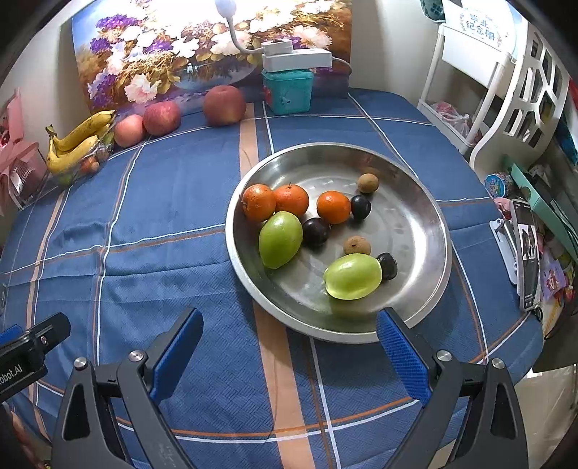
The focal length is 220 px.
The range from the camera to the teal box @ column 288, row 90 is 312 mm.
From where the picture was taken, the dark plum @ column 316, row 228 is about 213 mm away.
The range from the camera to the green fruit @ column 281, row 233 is 196 mm.
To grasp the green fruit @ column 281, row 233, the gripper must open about 50 mm.
